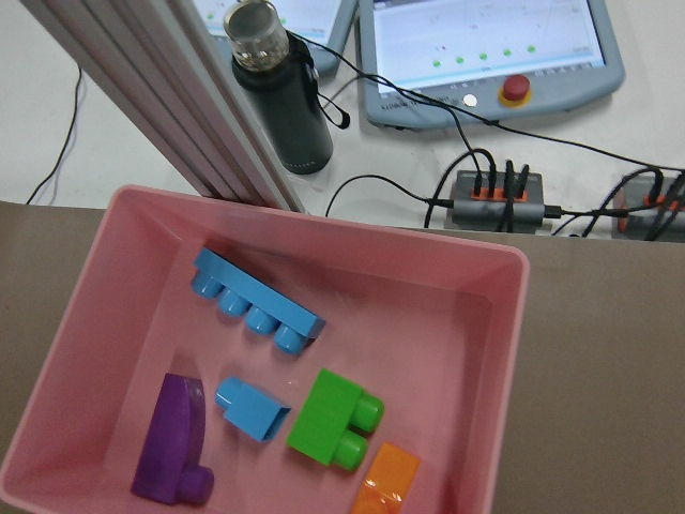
more distant: the surface at (145, 424) or the surface at (481, 107): surface at (481, 107)
farther from viewpoint the surface at (150, 134) vs the surface at (173, 398): surface at (173, 398)
nearer to lens (the surface at (423, 335) / the surface at (389, 154)): surface at (423, 335)
sensor-to-surface at (231, 319) distance (mm): 455
